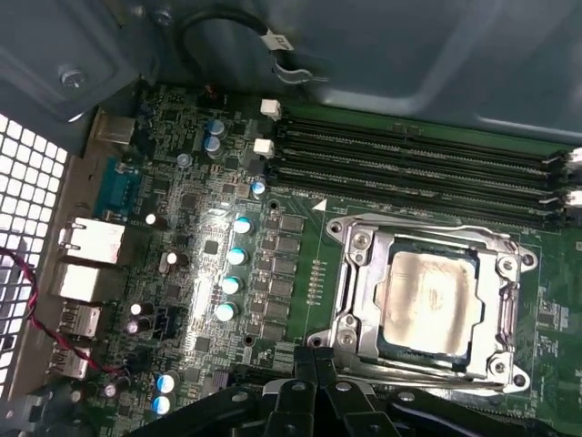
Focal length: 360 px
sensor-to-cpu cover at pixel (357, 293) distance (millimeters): 168
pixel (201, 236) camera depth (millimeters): 179
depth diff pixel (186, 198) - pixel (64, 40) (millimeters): 72
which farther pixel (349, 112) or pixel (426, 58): pixel (349, 112)
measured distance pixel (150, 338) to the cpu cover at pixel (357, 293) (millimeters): 100
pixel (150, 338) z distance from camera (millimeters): 170
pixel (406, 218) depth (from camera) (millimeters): 177
